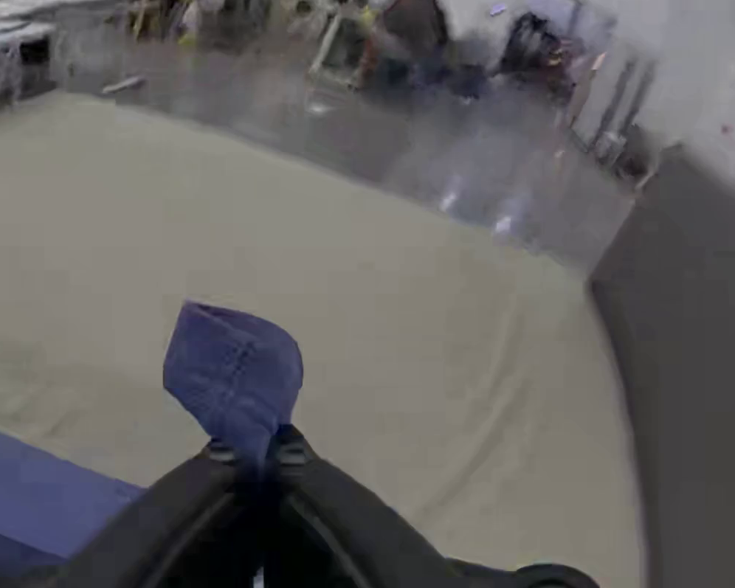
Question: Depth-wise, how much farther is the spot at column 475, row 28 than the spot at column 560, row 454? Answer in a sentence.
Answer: Taking the spot at column 560, row 454 as the reference, the spot at column 475, row 28 is farther away by 4.668 m.

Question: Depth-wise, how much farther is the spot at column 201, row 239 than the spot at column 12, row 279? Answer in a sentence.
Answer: Taking the spot at column 12, row 279 as the reference, the spot at column 201, row 239 is farther away by 0.310 m.

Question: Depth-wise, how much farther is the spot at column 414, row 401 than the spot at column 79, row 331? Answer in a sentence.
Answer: Taking the spot at column 79, row 331 as the reference, the spot at column 414, row 401 is farther away by 0.199 m.

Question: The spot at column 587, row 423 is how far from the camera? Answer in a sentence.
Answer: The camera is separated from the spot at column 587, row 423 by 0.907 m.

